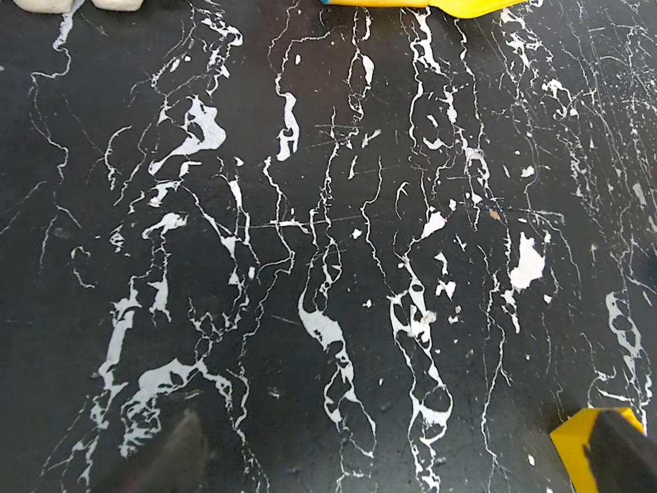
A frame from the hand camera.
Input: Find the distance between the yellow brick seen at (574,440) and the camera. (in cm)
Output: About 21.9 cm from the camera.
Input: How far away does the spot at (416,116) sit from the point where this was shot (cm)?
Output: Its depth is about 29.4 cm.
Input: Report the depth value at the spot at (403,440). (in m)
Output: It's roughly 0.222 m from the lens.
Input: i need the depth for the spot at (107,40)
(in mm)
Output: It's about 276 mm away.
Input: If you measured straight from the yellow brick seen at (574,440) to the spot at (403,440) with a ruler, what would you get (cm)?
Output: 10.0 cm or so.
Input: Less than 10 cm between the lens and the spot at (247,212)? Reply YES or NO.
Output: NO
